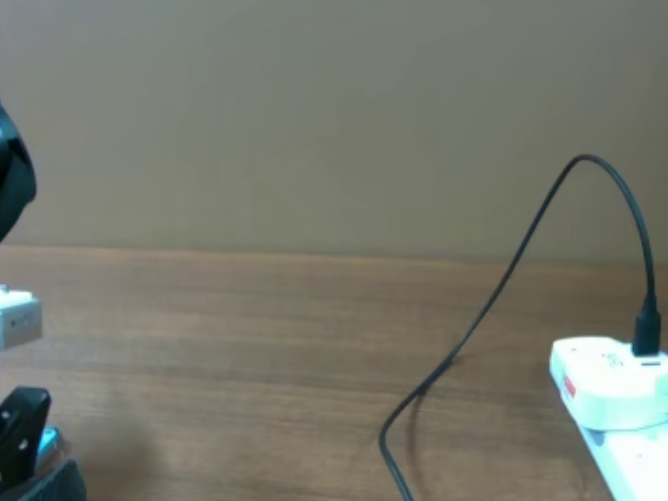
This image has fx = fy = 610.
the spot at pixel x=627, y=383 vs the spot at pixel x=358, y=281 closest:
The spot at pixel x=627, y=383.
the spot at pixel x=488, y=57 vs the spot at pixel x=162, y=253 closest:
The spot at pixel x=488, y=57.
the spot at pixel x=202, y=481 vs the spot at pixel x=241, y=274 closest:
The spot at pixel x=202, y=481.
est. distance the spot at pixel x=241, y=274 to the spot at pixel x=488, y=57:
12.3 inches.
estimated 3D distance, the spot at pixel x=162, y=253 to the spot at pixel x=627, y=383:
19.7 inches.
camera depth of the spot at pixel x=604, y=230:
23.4 inches.
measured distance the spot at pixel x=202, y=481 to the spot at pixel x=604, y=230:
17.7 inches.
